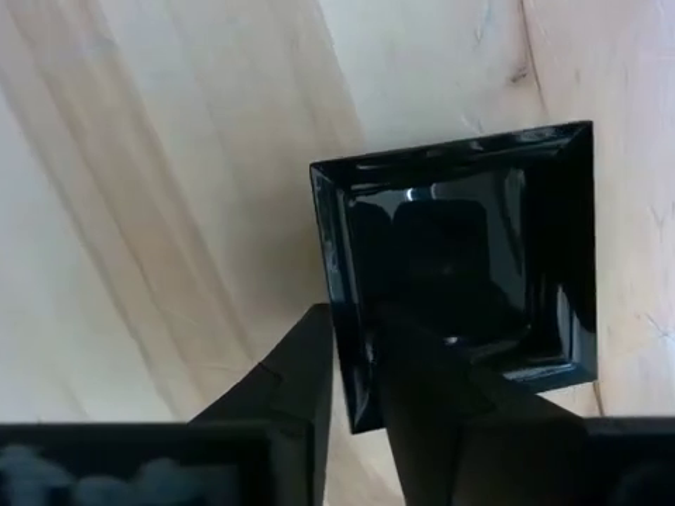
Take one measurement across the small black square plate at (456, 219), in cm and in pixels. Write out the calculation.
Real span ≈ 6.4 cm
Opposite edges: (329, 298), (593, 257)
Span in the image = √((593 − 329)² + (298 − 257)²) = 267 px
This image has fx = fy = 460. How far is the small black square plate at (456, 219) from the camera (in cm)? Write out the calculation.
Distance from the camera = focal length × real span / span in the image = 460 × 6.4 / 267 = 11.0 cm
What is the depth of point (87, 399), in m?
0.110
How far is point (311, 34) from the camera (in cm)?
9.9
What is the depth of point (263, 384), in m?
0.067
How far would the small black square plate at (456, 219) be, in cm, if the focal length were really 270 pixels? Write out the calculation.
Distance from the camera = focal length × real span / span in the image = 270 × 6.4 / 267 = 6.5 cm
